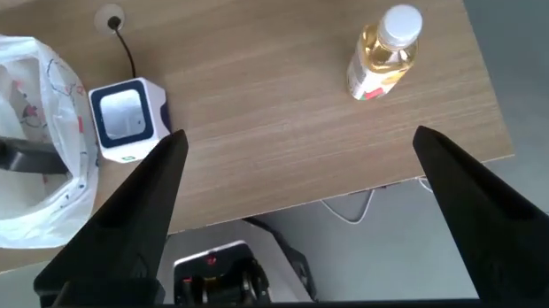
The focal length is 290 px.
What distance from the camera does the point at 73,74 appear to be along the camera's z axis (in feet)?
1.589

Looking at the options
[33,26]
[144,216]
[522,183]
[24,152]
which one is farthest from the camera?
[522,183]

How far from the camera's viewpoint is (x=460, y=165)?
97 millimetres

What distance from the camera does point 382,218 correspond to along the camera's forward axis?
115.7 centimetres

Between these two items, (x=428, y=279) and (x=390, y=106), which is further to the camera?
(x=428, y=279)

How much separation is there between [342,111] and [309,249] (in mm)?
834

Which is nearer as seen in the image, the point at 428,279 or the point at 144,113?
the point at 144,113

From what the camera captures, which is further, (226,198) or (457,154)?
(226,198)

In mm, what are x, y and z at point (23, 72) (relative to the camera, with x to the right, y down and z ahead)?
(-431, -141, 488)

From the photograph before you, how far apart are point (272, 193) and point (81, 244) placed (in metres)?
0.389

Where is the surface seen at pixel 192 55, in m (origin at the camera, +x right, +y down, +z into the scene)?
(-0.144, -0.173, 0.502)

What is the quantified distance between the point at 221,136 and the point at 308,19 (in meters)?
0.252

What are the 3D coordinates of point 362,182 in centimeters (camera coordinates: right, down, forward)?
(13.8, 4.5, 45.0)

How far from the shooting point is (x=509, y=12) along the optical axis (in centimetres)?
121.7

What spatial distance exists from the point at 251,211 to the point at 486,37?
53.01 inches

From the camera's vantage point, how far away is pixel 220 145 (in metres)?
0.474

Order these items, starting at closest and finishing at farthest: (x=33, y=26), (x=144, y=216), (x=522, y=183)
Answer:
(x=144, y=216)
(x=33, y=26)
(x=522, y=183)

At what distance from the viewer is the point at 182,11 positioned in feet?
1.691

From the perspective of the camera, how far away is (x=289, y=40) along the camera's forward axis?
490 millimetres

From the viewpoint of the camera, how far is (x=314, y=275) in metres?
1.149

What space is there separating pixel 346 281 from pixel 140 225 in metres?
1.208

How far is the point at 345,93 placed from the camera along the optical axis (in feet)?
1.542

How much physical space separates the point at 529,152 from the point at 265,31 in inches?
48.48
